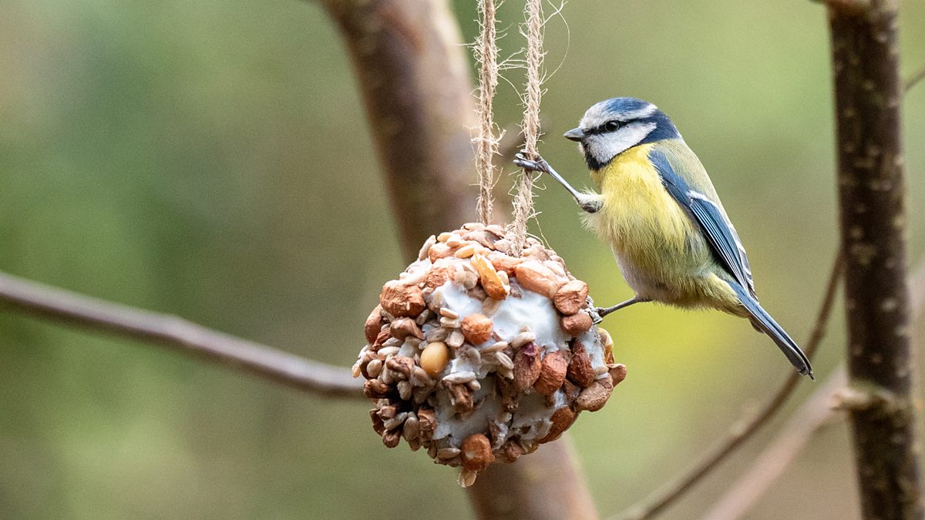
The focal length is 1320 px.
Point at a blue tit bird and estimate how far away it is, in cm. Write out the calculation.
Pixel: (664, 216)
Endpoints: (583, 116), (808, 375)
Apparent span = sqrt((808 - 583)^2 + (375 - 116)^2) = 343 px
Actual span ≈ 12.1 cm
Distance from the camera = focal length * actual span / apparent span = 1320 * 12.1 / 343 = 46.6 cm
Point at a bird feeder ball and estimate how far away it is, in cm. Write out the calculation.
Pixel: (482, 350)
Endpoints: (364, 386), (592, 319)
Apparent span = sqrt((592 - 364)^2 + (386 - 319)^2) = 238 px
Actual span ≈ 6.5 cm
Distance from the camera = focal length * actual span / apparent span = 1320 * 6.5 / 238 = 36.1 cm
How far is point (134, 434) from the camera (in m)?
0.668
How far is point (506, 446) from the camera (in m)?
0.369
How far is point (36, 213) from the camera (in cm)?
64.3
